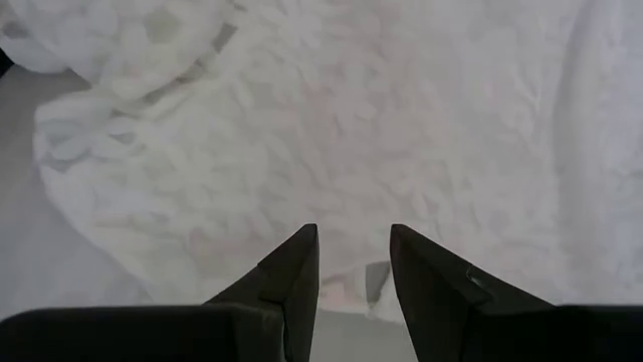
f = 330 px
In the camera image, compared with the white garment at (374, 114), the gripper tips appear lower.
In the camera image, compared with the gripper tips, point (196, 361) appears lower.
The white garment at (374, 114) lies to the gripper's right.
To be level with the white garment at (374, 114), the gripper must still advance 11.9 centimetres.
